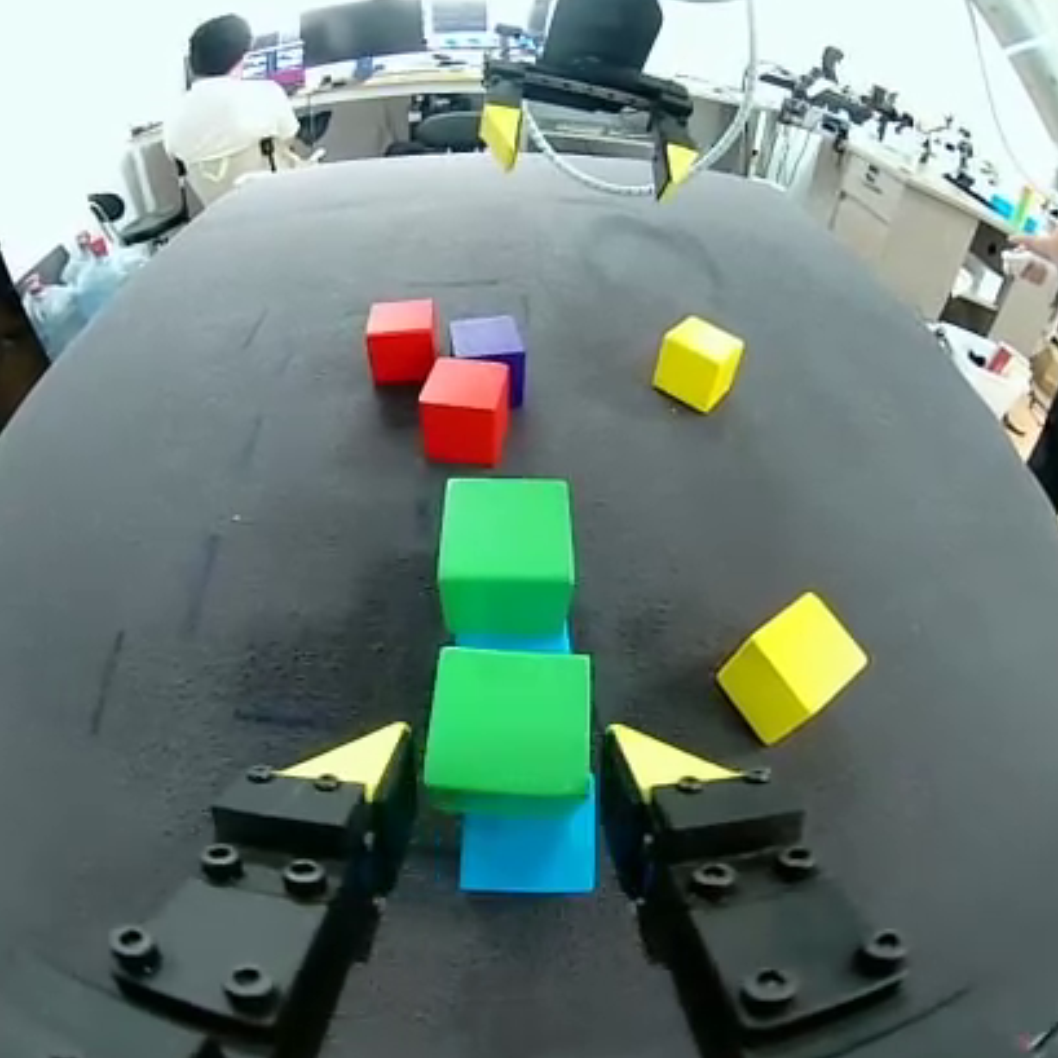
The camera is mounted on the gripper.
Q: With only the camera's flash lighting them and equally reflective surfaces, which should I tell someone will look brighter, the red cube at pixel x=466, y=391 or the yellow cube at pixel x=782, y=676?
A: The yellow cube
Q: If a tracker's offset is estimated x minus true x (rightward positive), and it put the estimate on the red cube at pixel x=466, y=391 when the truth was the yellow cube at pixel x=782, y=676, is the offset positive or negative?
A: Negative
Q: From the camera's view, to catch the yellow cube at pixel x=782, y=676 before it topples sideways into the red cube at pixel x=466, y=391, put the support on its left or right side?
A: Left
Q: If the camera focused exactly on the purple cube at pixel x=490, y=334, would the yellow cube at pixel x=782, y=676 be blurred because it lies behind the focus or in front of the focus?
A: In front of the focus
